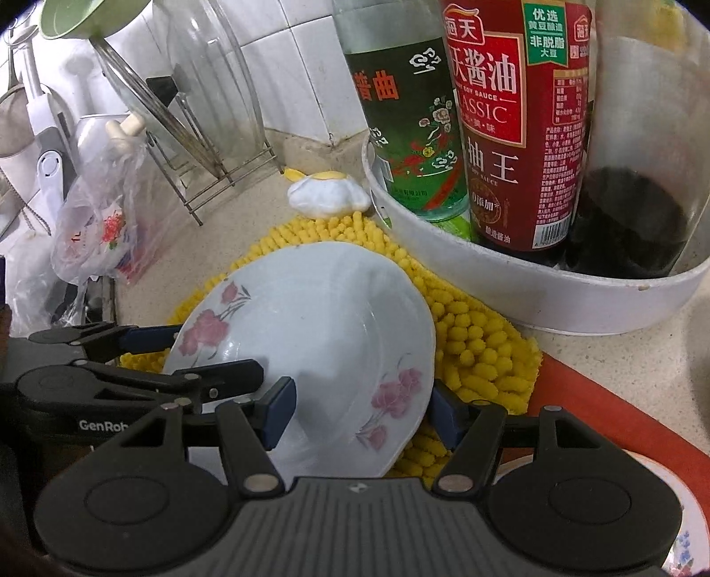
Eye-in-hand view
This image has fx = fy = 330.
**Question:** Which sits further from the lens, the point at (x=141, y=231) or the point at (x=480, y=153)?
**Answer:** The point at (x=141, y=231)

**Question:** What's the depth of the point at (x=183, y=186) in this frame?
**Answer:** 0.335 m

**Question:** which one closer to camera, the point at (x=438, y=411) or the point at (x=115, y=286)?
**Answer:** The point at (x=438, y=411)

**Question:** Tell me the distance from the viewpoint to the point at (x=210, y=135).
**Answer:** 0.308 m

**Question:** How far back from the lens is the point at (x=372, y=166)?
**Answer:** 0.212 m

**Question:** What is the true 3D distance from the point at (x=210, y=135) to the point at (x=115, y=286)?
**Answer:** 0.226 m

